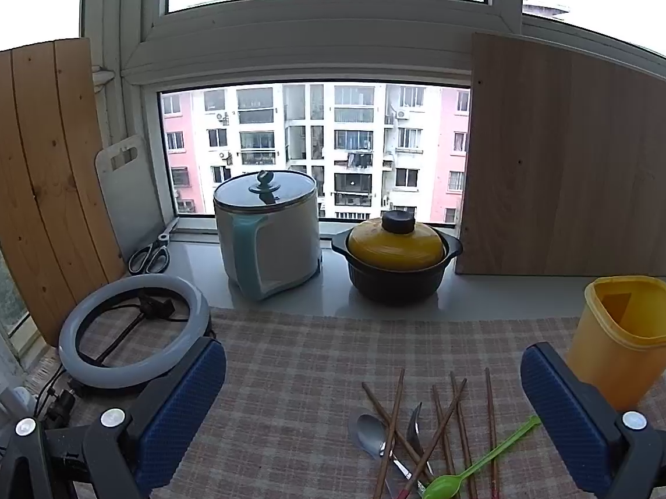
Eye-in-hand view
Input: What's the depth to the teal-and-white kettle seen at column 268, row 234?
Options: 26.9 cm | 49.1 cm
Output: 49.1 cm
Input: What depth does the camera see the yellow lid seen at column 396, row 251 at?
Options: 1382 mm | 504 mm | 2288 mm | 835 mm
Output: 504 mm
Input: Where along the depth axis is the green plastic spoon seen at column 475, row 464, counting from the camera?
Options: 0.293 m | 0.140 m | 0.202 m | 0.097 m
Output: 0.293 m
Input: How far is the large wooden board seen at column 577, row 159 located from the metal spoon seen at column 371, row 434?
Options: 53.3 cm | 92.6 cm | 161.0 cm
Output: 53.3 cm
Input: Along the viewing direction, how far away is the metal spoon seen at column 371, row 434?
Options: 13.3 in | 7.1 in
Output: 13.3 in
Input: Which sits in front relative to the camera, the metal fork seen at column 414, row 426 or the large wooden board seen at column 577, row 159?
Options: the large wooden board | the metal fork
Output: the metal fork
